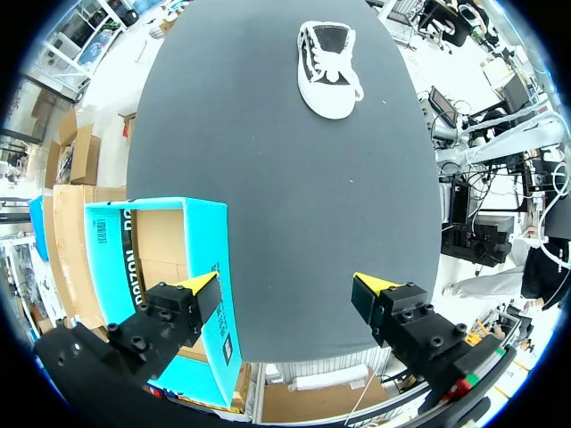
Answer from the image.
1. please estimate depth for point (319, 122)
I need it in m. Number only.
0.313
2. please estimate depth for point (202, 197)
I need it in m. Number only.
0.310
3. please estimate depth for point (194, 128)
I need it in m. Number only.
0.309
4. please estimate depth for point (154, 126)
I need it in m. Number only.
0.306
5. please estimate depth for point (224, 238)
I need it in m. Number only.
0.293
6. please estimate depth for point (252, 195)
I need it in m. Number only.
0.312
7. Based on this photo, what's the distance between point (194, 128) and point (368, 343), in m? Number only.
0.589
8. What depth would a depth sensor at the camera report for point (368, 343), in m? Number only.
0.321
